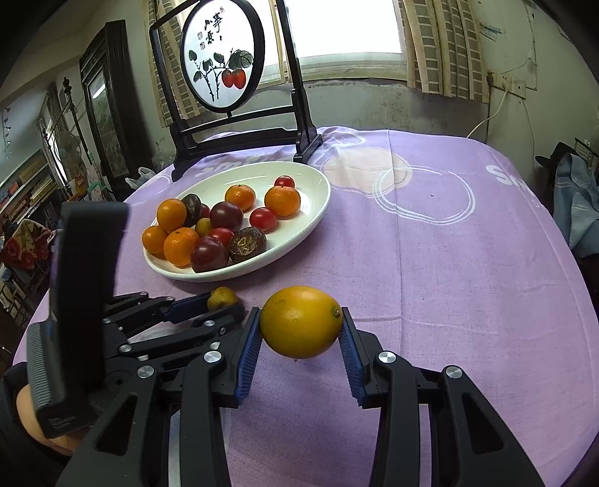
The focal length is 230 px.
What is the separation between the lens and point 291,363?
0.523 feet

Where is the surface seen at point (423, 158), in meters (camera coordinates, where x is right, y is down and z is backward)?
(0.215, -0.169, -0.337)

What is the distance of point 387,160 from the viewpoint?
0.344m

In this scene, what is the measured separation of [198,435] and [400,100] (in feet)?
3.599

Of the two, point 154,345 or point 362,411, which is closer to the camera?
point 154,345

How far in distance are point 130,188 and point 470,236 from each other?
1.888 meters

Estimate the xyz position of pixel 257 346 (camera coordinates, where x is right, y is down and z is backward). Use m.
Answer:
(-0.020, 0.043, -0.102)

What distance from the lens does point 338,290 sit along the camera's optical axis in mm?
201

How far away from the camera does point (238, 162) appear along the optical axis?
1.539 feet

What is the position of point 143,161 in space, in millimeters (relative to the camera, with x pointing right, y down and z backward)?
(-1109, -659, -1255)

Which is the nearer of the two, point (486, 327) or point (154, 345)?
point (154, 345)

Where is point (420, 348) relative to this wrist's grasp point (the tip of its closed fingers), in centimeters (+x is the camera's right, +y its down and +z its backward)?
(8.9, 3.3, -1.6)

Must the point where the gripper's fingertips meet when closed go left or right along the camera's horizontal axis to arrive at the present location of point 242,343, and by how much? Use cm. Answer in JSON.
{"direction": "left", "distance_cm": 2.5}

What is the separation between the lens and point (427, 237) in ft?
0.719

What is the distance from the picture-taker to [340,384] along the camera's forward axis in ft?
0.464

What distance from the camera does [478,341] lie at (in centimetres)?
13.1

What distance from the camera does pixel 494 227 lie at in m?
0.203

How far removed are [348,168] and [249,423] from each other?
0.362 m

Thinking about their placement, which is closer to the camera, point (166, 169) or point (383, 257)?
point (383, 257)

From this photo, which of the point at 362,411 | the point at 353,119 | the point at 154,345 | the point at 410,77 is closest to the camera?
the point at 154,345

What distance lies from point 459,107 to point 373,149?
0.737m

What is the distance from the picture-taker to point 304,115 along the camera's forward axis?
1.263 ft

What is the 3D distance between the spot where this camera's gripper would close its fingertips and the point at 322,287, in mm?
79

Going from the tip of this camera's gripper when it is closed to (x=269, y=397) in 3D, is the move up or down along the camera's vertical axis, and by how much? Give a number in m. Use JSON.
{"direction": "down", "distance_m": 0.064}

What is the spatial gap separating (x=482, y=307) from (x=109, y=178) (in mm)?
2205

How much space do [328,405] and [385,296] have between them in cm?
10.1

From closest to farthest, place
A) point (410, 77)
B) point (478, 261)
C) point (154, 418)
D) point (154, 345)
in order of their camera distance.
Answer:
point (154, 418)
point (154, 345)
point (478, 261)
point (410, 77)
